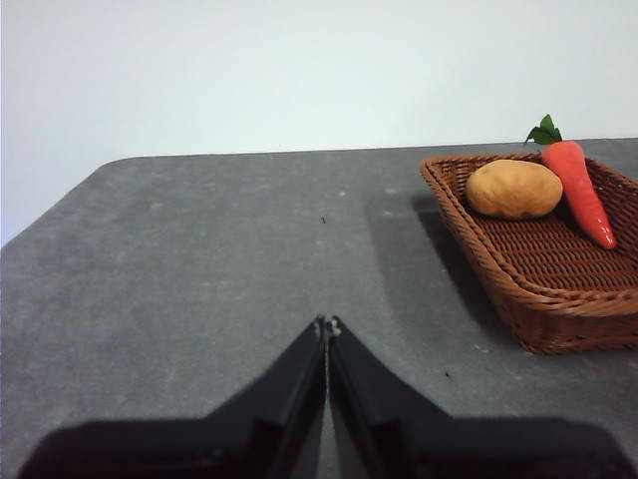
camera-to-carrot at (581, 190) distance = 44.7 centimetres
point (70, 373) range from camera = 31.0 centimetres
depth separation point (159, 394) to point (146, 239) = 18.9 centimetres
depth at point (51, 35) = 65.4 centimetres
